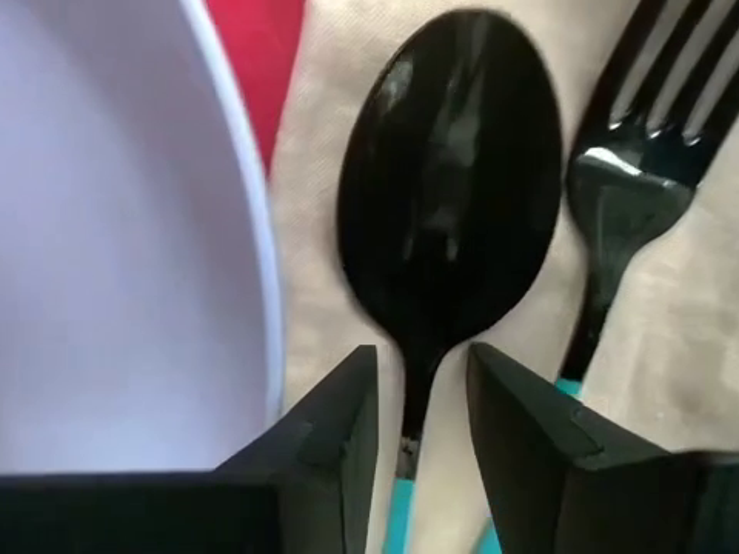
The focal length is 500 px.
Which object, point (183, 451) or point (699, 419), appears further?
point (183, 451)

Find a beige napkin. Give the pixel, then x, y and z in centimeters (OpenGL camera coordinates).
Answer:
(733, 310), at (7.4, -0.7, -10.0)

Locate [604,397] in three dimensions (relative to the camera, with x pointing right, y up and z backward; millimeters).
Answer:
(51, -26, -108)

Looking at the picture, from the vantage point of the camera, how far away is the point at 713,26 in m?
0.090

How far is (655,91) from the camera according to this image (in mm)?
94

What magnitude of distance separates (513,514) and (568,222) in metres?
0.057

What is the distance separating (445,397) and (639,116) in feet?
0.231

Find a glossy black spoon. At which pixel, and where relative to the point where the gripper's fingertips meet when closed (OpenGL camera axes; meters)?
[451, 185], offset (0.006, 0.037, 0.011)

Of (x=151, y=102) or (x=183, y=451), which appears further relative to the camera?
(x=183, y=451)

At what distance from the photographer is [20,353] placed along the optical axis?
0.129 meters

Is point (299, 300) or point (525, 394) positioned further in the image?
point (299, 300)

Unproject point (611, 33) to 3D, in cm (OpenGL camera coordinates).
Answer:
(4.6, 4.6, -9.4)

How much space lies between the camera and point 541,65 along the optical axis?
0.309ft

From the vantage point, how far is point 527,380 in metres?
0.082

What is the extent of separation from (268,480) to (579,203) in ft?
0.284

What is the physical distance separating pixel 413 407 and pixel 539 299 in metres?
0.037

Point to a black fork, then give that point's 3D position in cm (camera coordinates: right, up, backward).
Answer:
(648, 140), at (5.4, 2.6, -9.6)

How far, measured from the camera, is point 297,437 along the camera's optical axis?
0.213 feet

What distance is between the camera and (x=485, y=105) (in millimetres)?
95

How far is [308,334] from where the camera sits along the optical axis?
0.114 metres
